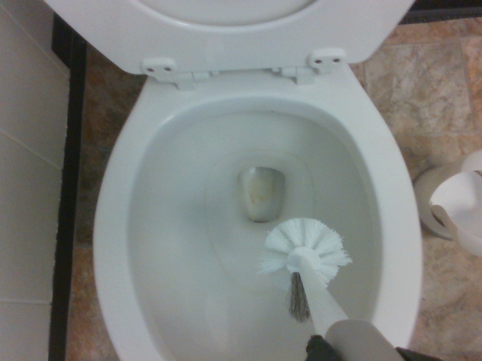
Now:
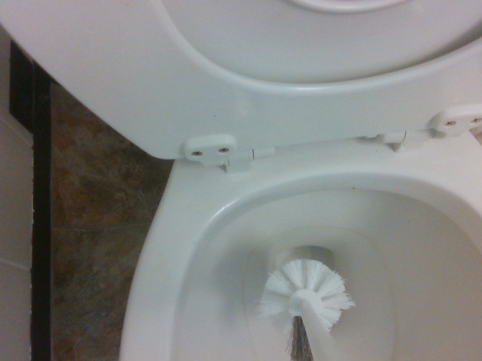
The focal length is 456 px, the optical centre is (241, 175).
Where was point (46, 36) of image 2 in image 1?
out of view
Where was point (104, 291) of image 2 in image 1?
hidden
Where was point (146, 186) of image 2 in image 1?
hidden
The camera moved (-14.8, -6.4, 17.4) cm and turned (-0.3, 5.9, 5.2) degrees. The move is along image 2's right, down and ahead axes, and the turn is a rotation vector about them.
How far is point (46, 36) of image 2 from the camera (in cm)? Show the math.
In image 1: out of view, so can't triangulate
Depth ≈ 22.2 cm
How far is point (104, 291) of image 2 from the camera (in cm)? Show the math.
In image 1: hidden, so can't triangulate
Depth ≈ 67.2 cm
